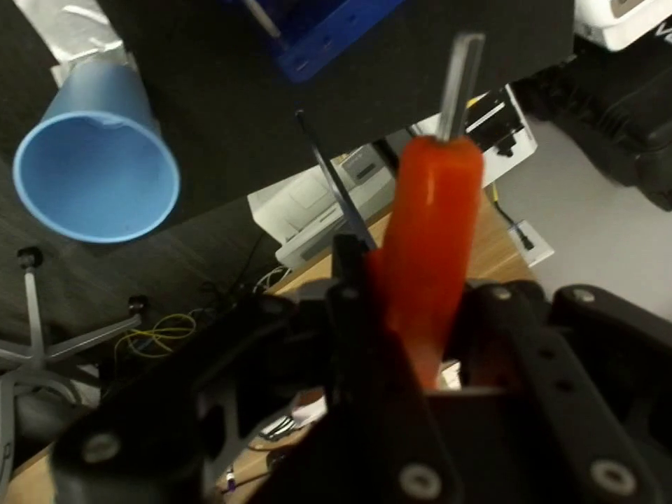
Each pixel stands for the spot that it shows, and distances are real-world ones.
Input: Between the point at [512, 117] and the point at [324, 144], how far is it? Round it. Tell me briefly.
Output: The distance is about 29 inches.
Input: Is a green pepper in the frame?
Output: No.
